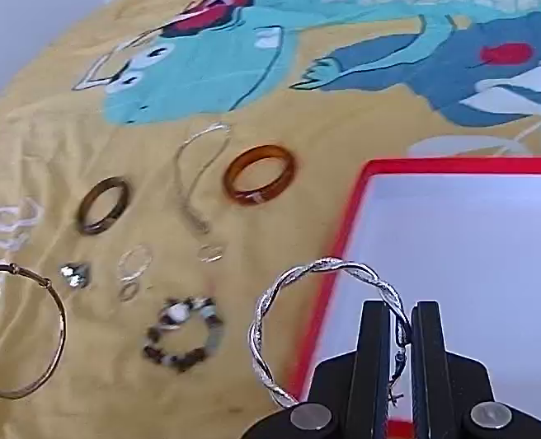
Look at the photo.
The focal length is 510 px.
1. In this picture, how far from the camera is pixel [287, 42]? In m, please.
0.694 m
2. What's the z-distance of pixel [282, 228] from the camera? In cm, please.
43.1 cm
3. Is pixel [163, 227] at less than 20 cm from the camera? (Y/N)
N
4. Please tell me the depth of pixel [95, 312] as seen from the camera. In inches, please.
17.4 in
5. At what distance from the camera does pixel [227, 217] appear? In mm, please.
470 mm
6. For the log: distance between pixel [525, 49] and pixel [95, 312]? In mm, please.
521 mm
